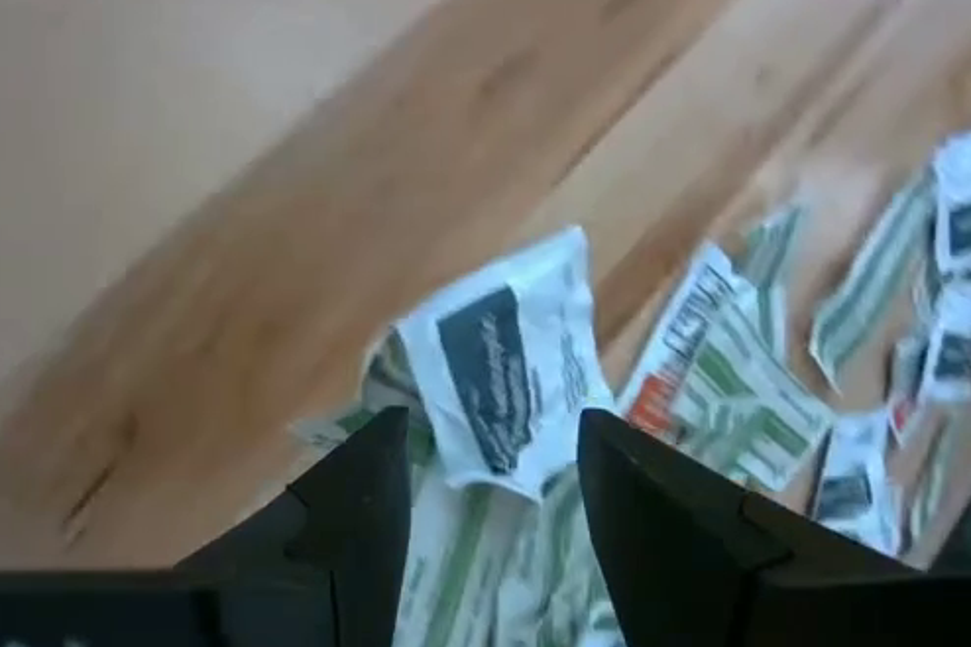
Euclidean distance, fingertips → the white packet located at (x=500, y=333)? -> ~2.4 cm
